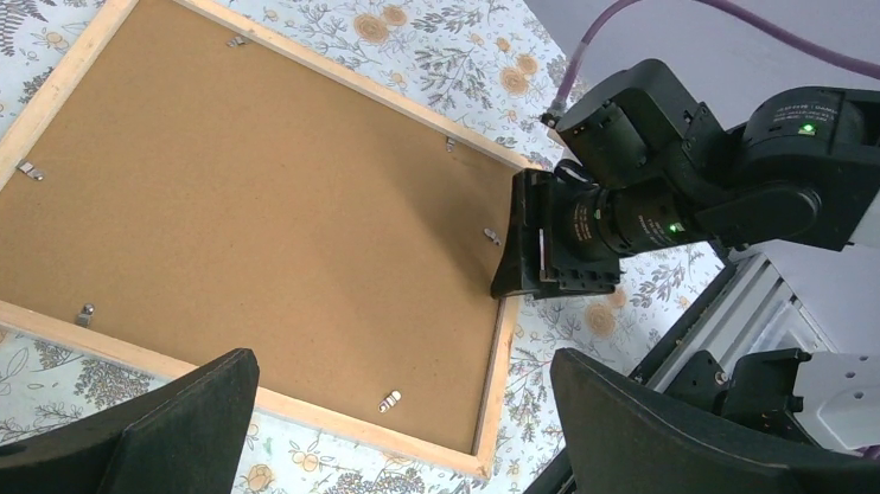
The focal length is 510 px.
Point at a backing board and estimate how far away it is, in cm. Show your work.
Location: (259, 216)
Endpoints: (41, 136), (488, 284)
Size in the image = √((488 - 41)² + (284 - 136)²) = 471 px
Physical size ≈ 39.9 cm
Distance from the camera = focal length · physical size / size in the image = 510 · 39.9 / 471 = 43.2 cm
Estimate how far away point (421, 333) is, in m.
0.464
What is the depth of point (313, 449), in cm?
39.7
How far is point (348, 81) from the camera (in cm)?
51.8
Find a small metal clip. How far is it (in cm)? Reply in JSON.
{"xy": [25, 166], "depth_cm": 38.3}
